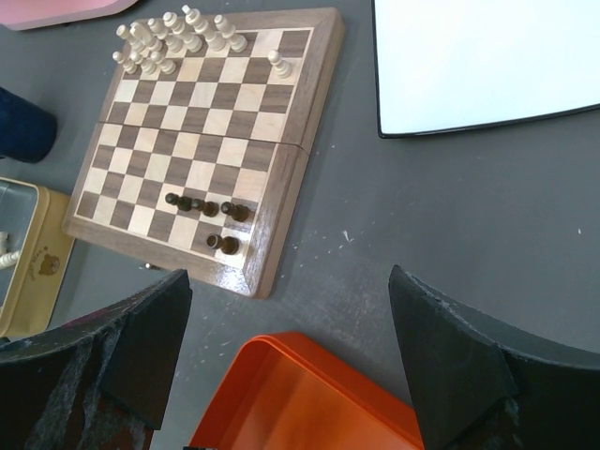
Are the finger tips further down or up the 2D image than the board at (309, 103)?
down
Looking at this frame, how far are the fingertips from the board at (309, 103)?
approximately 232 millimetres
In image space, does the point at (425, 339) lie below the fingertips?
yes
